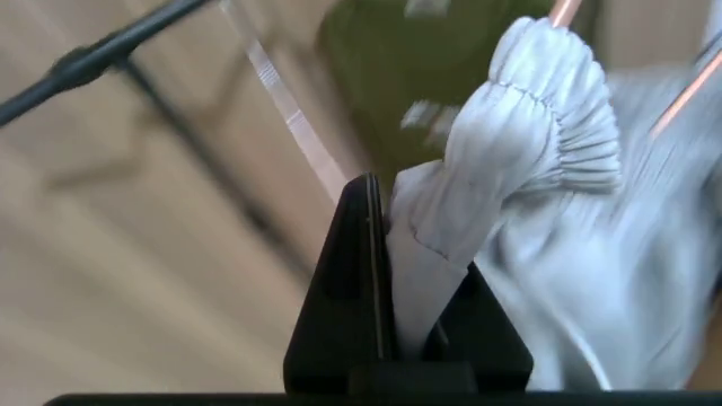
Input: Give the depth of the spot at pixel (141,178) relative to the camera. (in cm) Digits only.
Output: 65.7
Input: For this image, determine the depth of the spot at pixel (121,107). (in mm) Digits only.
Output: 582
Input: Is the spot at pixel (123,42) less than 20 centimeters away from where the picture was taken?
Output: No.
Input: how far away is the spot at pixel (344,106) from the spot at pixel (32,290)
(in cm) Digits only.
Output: 65.7
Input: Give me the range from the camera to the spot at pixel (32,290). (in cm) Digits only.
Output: 65.2
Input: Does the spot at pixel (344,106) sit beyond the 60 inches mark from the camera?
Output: No.
